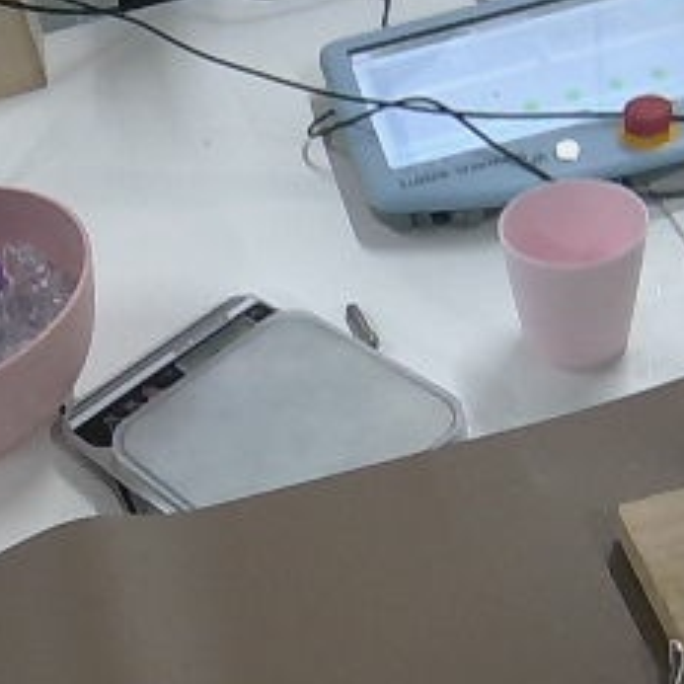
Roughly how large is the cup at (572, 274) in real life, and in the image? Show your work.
True size ≈ 10.0 cm
Endpoints: (572, 182), (572, 368)
Apparent size = 368 − 182 = 186 px
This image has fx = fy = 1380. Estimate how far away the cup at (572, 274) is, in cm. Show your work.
Distance = focal length × true size / apparent size = 1380 × 10.0 / 186 = 74.2 cm
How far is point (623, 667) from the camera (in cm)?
49.6
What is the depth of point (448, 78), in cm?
94.0
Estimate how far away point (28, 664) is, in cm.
55.0
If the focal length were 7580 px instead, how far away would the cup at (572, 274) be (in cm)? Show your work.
Distance = focal length × true size / apparent size = 7580 × 10.0 / 186 = 407.5 cm
